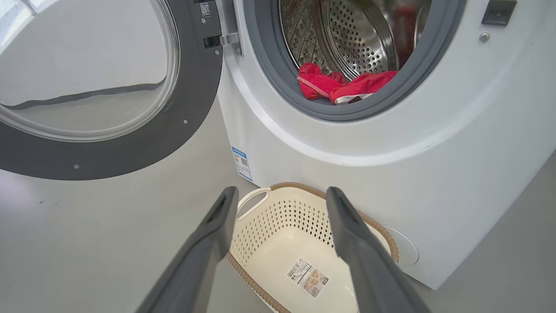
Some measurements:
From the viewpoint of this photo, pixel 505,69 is 22.5 centimetres away.
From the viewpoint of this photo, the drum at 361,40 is 66.7 centimetres away.
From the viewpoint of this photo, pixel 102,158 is 38.8 centimetres away.
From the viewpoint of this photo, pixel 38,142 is 31.6 centimetres away.
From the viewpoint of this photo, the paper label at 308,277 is 47.2 centimetres away.
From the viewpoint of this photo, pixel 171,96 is 42.6 centimetres away.
